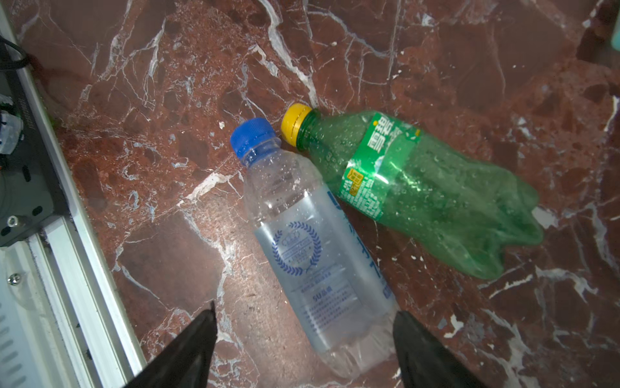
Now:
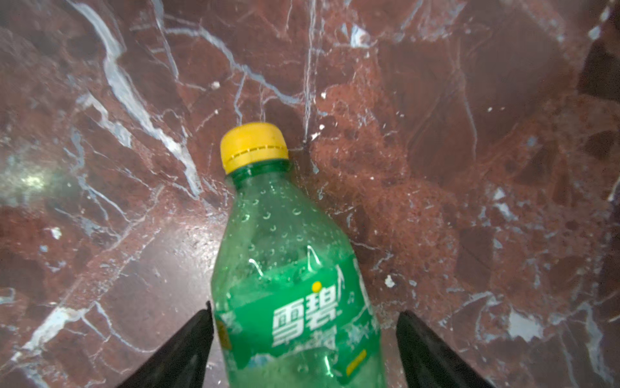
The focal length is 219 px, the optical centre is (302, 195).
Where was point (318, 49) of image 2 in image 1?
[401, 26]
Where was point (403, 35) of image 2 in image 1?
[456, 20]
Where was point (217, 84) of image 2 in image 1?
[335, 43]
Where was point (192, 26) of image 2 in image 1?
[324, 10]
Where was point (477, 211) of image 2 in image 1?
[505, 131]
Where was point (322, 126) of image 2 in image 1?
[400, 71]
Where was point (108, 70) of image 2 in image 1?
[270, 32]
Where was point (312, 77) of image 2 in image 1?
[396, 42]
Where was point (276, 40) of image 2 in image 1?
[375, 20]
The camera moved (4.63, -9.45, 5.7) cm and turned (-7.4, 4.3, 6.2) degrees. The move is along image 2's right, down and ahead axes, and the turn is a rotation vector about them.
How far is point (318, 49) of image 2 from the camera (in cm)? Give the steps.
In image 1: (401, 26)
Lens distortion: small, but non-square pixels can throw off triangulation
Estimated depth ≈ 11.5 cm
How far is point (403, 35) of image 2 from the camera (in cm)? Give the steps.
In image 1: (456, 20)
Lens distortion: small, but non-square pixels can throw off triangulation
Estimated depth ≈ 11.4 cm
